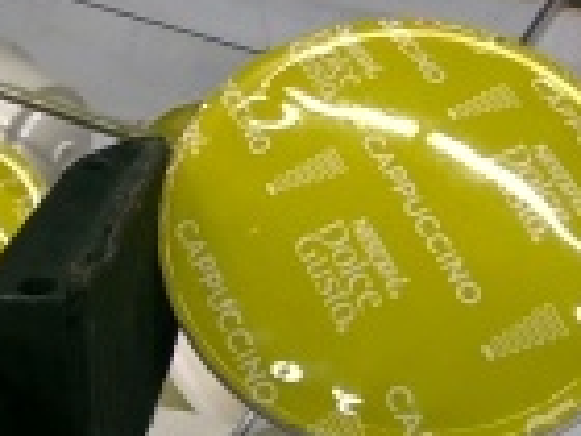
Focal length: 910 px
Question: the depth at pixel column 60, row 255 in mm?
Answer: 72

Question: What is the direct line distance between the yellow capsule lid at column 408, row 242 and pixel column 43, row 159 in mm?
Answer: 183

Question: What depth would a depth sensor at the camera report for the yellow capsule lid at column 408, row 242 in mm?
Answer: 81

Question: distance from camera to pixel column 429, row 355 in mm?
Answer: 76

